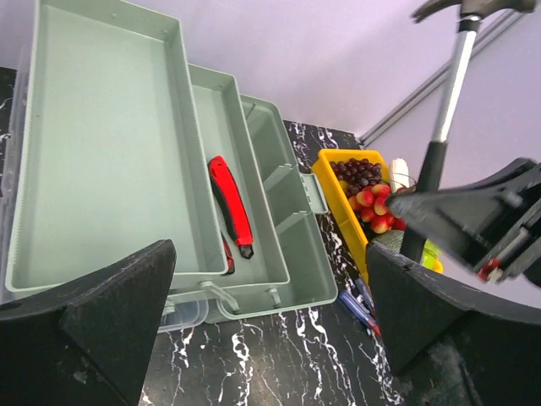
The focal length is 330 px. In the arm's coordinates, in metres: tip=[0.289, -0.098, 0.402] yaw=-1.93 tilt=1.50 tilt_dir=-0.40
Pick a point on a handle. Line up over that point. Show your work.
Handle: pixel (224, 186)
Going straight down, the gripper lands at: (154, 341)
Error right in the picture ≈ 0.064 m
Error up in the picture ≈ 0.231 m
Picture right, in the arm's axes = (cos(yaw), sin(yaw)) = (cos(-1.93), sin(-1.93)) = (-0.352, -0.936)
Picture up, in the arm's axes = (-sin(yaw), cos(yaw)) = (0.936, -0.352)
Move = error right * picture right + error up * picture up = 0.064 * (-0.352, -0.936) + 0.231 * (0.936, -0.352) = (0.194, -0.141) m
New position = tip + move = (0.289, -0.098) + (0.194, -0.141) = (0.483, -0.239) m
Length of the move = sqrt(0.194^2 + (-0.141)^2) = 0.240 m
Lined up before moving (within 0.02 m)? 0.240 >= 0.02, so no
